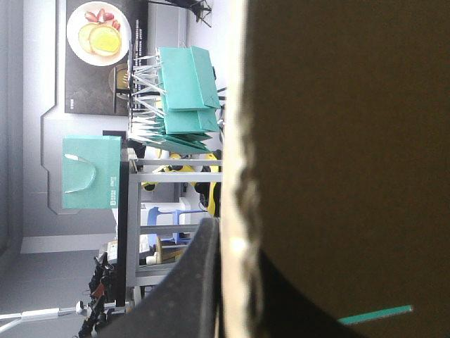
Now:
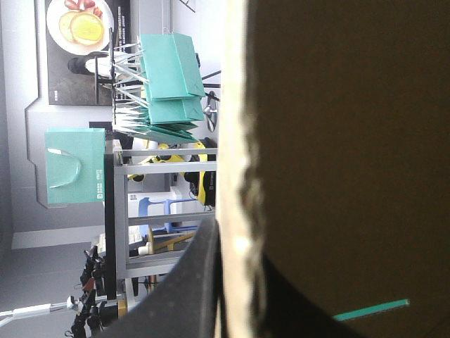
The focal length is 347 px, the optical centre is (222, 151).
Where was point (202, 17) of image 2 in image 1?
[218, 33]
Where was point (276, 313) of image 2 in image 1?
on the gripper
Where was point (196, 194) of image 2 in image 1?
[206, 206]
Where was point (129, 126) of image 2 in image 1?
[145, 135]
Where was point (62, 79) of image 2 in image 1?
[78, 88]
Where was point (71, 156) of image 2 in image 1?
[87, 162]
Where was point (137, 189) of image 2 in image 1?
[147, 199]
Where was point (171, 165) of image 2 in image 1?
[183, 174]
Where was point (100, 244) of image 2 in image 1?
[108, 252]
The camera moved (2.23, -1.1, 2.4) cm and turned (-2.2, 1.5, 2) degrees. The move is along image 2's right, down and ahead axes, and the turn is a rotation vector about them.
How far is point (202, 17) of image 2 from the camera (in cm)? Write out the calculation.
Same point in image 1: (218, 33)
Lens distortion: small
Without the rotation = (218, 33) rotated by (2.2, -1.5, -2) degrees = (204, 18)
Disparity in x = 204 - 202 = 2 px, too small to triangulate
Estimated depth ~ 403.5 cm
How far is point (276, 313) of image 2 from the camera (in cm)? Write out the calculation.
Same point in image 1: it moves with the camera, so can't triangulate
Estimated depth ~ 6.5 cm
